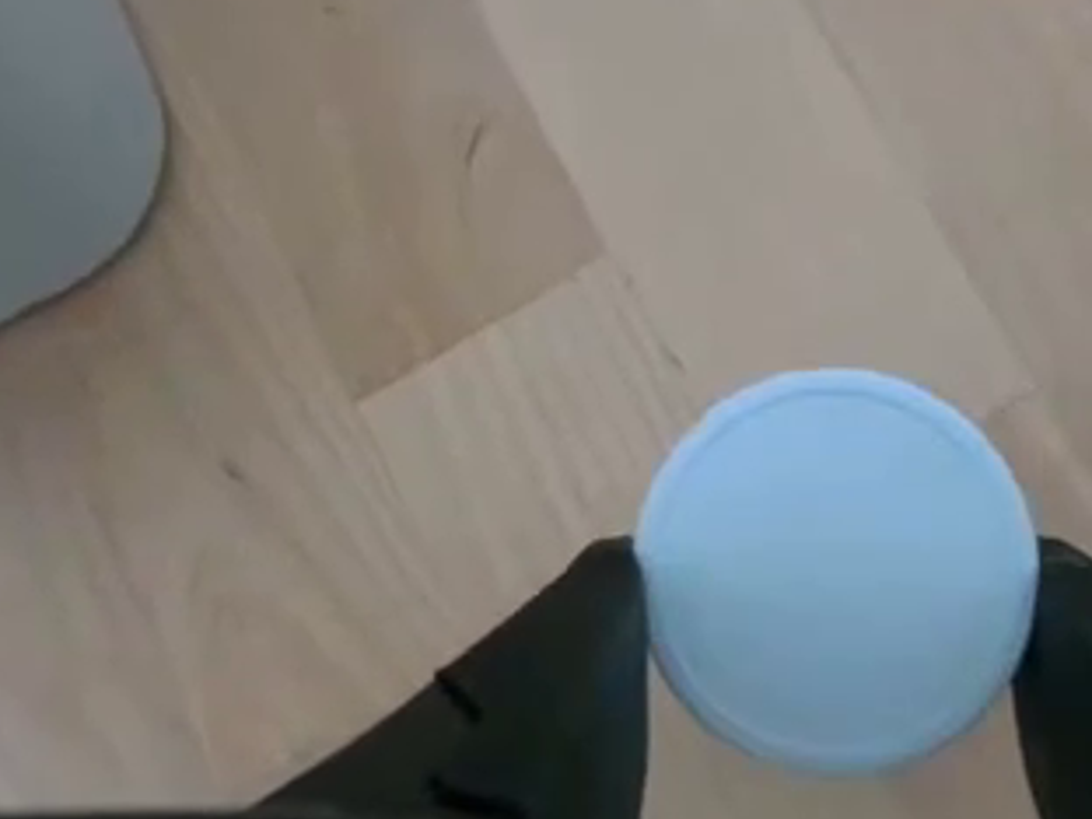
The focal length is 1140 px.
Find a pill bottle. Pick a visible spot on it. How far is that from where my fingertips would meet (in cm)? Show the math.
Where the fingertips would meet: pixel (822, 583), depth ≈ 10.9 cm
Pill bottle: pixel (838, 568), depth ≈ 9.3 cm
Forward = object depth − fingertip depth = 9.3 − 10.9 = -1.6 cm
Right of the fingertips ≈ 0.0 cm
Down from the fingertips ≈ -0.4 cm
Total distance = √(forward² + right² + down²) = √((-1.6)² + 0.0² + (-0.4)²) = 1.6 cm
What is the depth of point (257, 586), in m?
0.177
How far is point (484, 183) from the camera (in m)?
0.182
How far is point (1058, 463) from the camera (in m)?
0.163
